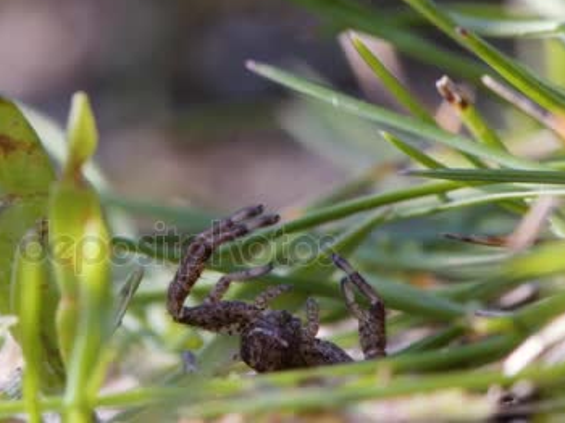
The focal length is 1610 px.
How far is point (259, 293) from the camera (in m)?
0.08
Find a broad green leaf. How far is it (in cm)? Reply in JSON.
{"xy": [12, 217], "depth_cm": 7.4}
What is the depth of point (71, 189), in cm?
6.1
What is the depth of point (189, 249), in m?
0.08
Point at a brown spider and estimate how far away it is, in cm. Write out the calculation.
Location: (262, 322)
Edge pixels: (178, 268), (385, 354)
Span in pixels = sqrt((385 - 178)^2 + (354 - 268)^2) = 224 px
Physical span: about 1.1 cm
Distance from the camera = focal length * physical span / span in pixels = 1610 * 1.1 / 224 = 7.9 cm
